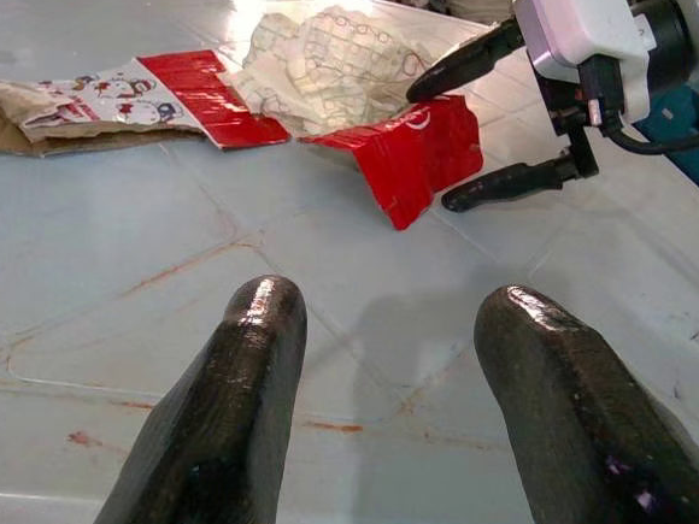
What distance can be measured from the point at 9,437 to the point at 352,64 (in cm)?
25.6

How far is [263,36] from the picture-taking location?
0.999 feet

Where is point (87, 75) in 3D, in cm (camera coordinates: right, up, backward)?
(-15.8, 11.3, -29.7)

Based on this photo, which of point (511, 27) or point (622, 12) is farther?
point (511, 27)

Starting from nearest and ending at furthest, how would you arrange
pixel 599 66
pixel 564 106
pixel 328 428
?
pixel 328 428
pixel 599 66
pixel 564 106

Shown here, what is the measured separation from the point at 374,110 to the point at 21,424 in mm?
242

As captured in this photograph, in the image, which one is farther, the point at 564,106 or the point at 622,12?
the point at 564,106

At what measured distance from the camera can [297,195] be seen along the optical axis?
0.257 meters

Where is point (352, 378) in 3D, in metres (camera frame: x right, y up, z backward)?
(0.001, -0.042, -0.178)

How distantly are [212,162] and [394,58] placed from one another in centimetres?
13.0

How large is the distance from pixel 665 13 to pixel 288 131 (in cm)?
20.3

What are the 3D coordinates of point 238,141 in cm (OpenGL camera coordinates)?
(-6.3, 6.8, -27.7)

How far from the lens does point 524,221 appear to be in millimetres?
288

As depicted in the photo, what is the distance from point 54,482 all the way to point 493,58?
0.872 feet

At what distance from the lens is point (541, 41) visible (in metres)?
0.204

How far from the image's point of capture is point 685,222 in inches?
13.18

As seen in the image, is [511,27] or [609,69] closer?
[609,69]

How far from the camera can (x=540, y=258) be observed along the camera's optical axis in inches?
10.29

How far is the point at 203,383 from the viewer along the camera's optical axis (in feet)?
0.212

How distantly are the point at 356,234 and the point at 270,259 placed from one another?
1.89 inches

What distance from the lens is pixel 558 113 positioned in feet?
0.825

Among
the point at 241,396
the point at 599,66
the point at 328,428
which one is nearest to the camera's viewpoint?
the point at 241,396

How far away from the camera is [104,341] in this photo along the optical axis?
16.8cm
